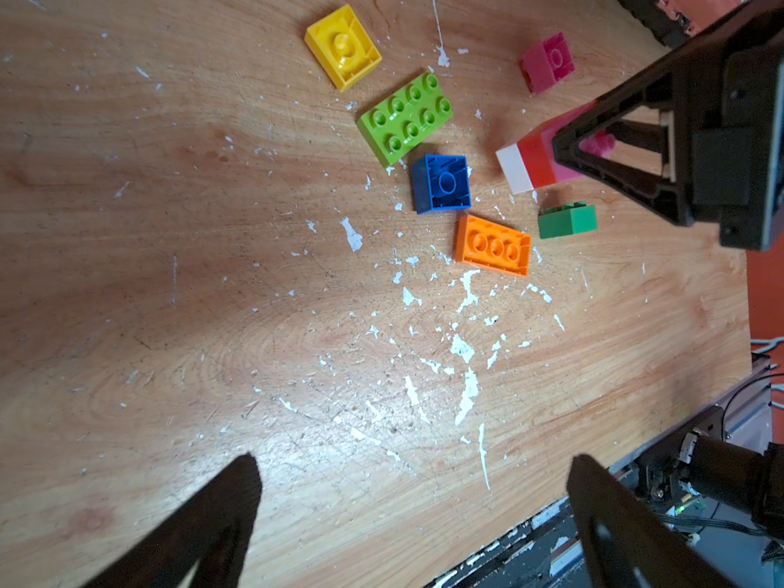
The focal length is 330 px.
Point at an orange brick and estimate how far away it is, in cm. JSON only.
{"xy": [493, 246], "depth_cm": 24.7}
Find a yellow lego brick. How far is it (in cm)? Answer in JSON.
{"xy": [339, 41], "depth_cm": 19.2}
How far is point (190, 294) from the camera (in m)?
0.16
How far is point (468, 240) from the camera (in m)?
0.24
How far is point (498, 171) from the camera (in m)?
0.26
